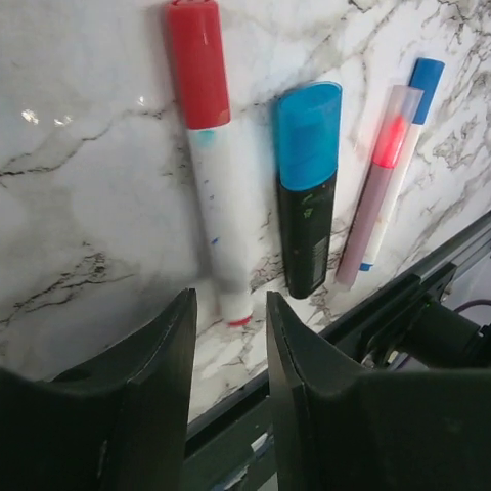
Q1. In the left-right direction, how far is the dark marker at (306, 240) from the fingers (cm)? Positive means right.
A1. 3.1

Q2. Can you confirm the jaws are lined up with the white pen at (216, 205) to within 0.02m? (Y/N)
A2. N

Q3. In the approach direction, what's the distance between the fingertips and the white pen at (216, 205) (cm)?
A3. 1.6

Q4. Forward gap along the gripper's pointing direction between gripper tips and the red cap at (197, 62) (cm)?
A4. 2.1

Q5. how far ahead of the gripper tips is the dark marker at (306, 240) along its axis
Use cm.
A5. 3.3

